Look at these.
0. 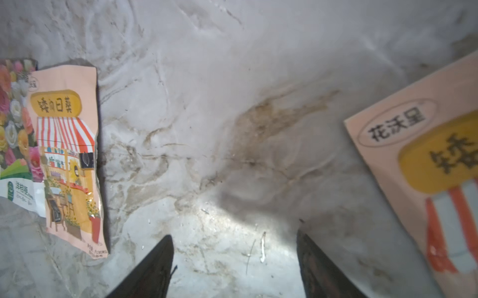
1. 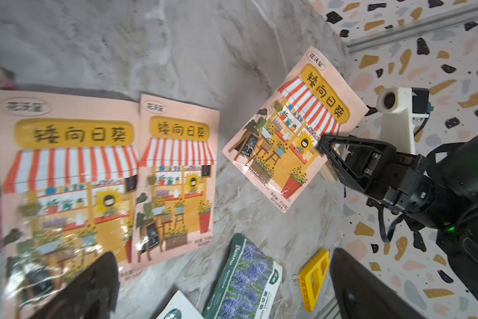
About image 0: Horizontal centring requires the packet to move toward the right.
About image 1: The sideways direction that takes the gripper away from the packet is left.
